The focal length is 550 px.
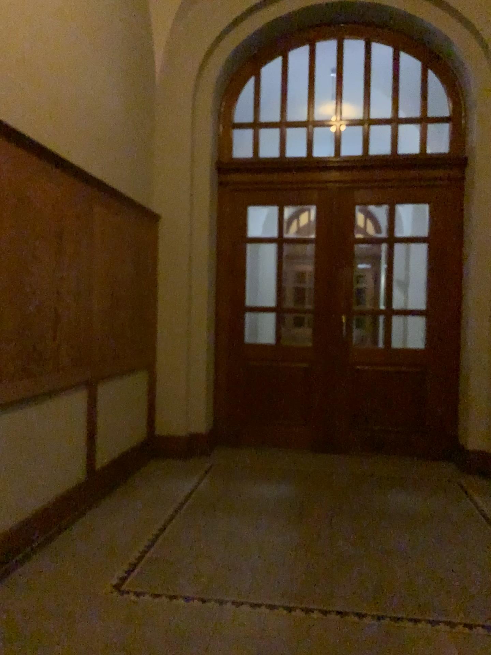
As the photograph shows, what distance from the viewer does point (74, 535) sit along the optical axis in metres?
3.25

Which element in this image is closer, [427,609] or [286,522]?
[427,609]

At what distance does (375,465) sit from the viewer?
486 centimetres

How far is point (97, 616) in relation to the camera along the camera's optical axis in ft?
7.91

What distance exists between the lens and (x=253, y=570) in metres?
2.86

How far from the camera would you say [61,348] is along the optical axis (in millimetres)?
3311

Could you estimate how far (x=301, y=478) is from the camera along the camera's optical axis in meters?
4.45

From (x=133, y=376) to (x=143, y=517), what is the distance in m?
1.40

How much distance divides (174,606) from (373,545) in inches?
50.8

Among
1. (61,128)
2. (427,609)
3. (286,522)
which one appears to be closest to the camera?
(427,609)

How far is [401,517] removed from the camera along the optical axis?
3.66 metres

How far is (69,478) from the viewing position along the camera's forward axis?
3.50 metres

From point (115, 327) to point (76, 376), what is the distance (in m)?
0.71

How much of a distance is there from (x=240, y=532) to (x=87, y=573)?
0.95 meters

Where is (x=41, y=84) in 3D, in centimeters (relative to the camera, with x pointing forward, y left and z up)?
(306, 113, 131)

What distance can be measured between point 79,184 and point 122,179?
89 cm

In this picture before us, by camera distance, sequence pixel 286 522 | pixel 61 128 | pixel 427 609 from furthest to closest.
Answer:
pixel 286 522 > pixel 61 128 > pixel 427 609

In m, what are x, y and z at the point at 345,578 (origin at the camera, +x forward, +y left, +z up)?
(2.81, -0.52, -1.32)

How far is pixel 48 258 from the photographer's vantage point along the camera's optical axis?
3.12 m

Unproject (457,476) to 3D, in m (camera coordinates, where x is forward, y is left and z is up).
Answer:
(4.62, -1.79, -1.31)

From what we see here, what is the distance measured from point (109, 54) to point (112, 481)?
3162 mm

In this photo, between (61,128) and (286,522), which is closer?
(61,128)
